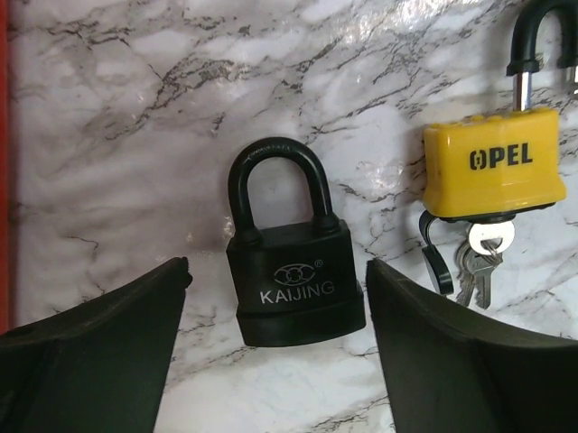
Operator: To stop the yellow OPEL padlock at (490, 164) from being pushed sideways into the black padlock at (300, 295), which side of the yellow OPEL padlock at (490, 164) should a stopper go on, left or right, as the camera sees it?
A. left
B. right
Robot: A
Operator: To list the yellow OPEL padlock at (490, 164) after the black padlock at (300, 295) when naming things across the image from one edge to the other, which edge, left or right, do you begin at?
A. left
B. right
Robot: A
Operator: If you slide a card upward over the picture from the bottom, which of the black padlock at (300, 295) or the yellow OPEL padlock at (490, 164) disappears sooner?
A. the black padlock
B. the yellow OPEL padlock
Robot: A
